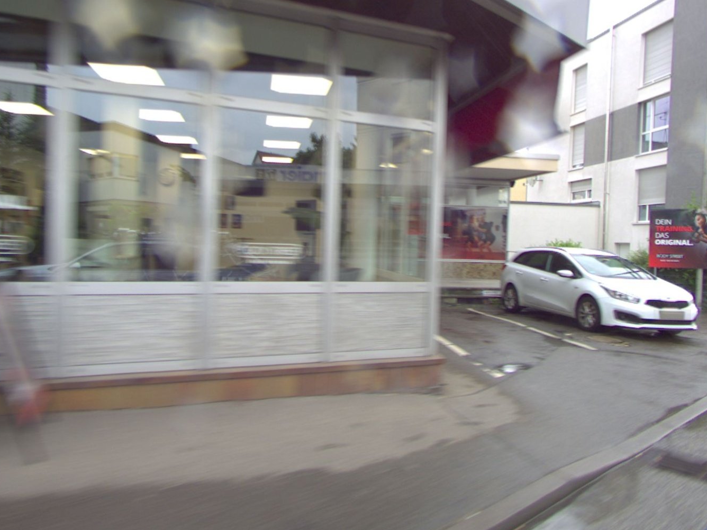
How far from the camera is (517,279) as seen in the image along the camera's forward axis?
39.4 feet

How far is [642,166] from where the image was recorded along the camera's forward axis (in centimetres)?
2390

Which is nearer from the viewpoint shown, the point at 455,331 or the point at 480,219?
the point at 455,331

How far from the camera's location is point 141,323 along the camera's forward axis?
403cm

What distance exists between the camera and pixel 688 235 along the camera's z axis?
14.3m

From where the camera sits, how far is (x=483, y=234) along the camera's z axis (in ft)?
53.0

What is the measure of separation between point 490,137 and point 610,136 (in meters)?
21.7

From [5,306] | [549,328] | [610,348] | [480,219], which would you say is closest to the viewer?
[5,306]

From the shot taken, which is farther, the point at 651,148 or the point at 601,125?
the point at 601,125

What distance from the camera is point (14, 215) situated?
35.3ft

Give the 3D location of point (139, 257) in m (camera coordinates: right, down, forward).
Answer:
(-2.69, -0.09, 6.44)

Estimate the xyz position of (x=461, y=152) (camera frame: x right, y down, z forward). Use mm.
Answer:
(1544, -1570, 7701)

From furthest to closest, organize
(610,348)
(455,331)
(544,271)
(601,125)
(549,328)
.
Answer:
(601,125) → (544,271) → (549,328) → (455,331) → (610,348)

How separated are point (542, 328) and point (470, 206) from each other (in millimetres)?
7015

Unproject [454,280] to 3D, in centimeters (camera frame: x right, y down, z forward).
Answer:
(286, 41, 1524)

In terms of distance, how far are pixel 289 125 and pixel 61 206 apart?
6.16ft

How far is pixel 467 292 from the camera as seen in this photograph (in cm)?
1352

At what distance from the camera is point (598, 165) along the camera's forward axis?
26602mm

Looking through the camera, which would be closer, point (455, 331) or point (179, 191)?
point (455, 331)

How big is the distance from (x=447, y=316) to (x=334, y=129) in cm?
652

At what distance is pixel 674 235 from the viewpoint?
14.4 meters

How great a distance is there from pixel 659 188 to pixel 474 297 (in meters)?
14.1

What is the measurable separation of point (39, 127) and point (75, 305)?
6096 millimetres
